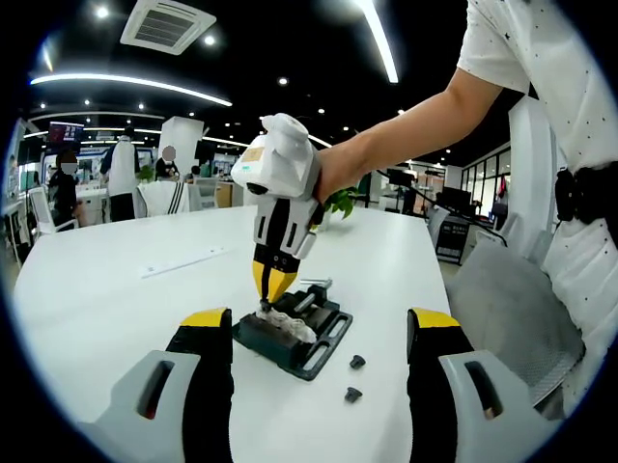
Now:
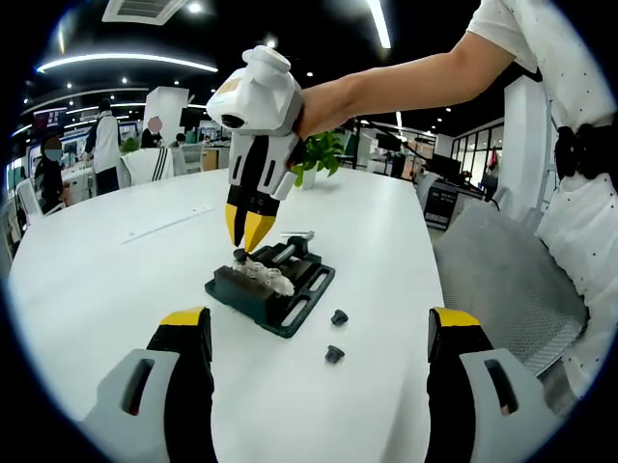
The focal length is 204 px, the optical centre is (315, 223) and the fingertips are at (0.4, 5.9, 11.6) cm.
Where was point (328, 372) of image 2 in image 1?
[346, 411]
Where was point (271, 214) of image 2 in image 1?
[293, 271]
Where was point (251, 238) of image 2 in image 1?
[275, 292]
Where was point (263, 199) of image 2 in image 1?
[286, 258]
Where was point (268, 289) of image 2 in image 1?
[293, 338]
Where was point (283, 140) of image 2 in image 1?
[304, 204]
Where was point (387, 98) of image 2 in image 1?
[394, 150]
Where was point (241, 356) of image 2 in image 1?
[265, 396]
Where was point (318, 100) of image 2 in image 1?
[334, 162]
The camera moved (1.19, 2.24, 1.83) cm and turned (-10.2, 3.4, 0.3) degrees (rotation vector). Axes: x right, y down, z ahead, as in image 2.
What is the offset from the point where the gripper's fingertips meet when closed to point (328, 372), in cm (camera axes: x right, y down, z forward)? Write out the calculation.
Match in image 1: (346, 411)
Lens distortion: too large to triangulate
Estimated depth: about 16.3 cm
Right of the camera: about 1.2 cm
Down from the camera: about 14.8 cm
From the fingertips = (right, down, depth) - fingertips = (1.2, 14.8, 16.3) - (0.4, 5.9, 11.6) = (0.8, 8.9, 4.7) cm
Between the fingers? no
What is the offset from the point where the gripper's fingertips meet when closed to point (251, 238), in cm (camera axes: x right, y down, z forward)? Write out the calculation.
Match in image 1: (275, 292)
Lens distortion: too large to triangulate
Estimated depth: about 21.0 cm
Right of the camera: about -6.9 cm
Down from the camera: about 1.6 cm
From the fingertips = (right, down, depth) - fingertips = (-6.9, 1.6, 21.0) - (0.4, 5.9, 11.6) = (-7.3, -4.3, 9.4) cm
Between the fingers? no
